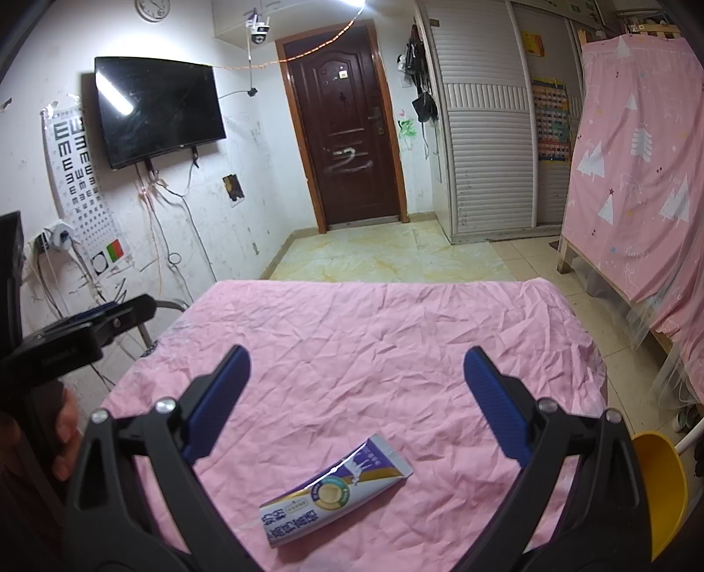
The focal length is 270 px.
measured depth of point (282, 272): 2182 mm.
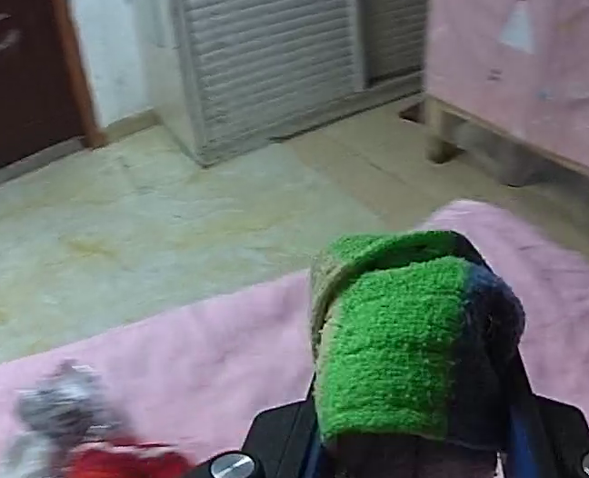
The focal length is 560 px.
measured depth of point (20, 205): 2171 mm.
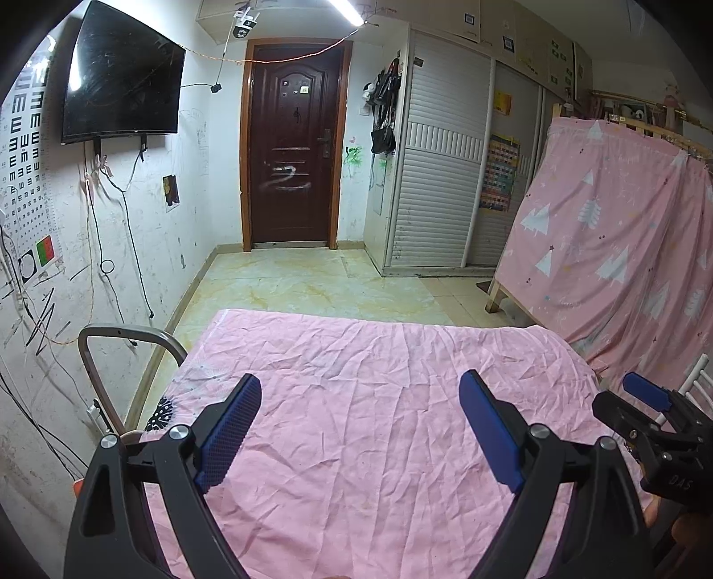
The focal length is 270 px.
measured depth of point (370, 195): 2296 mm.
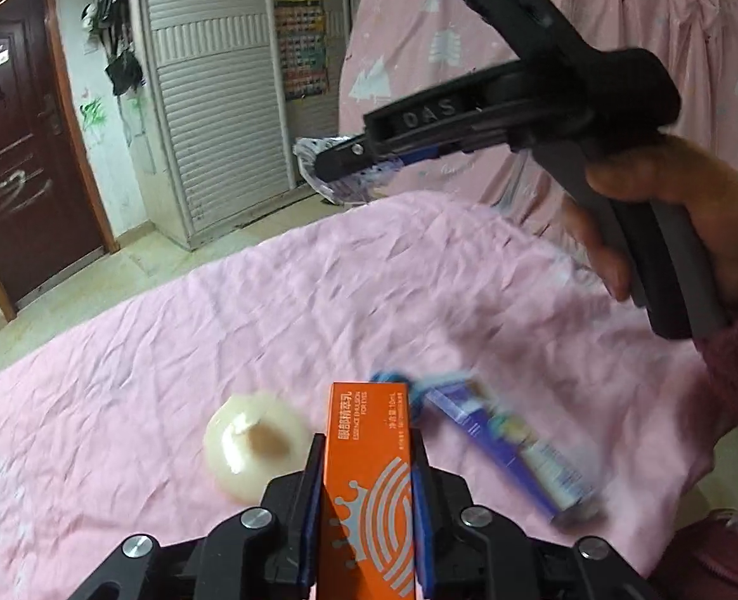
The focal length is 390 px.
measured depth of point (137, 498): 170 mm.
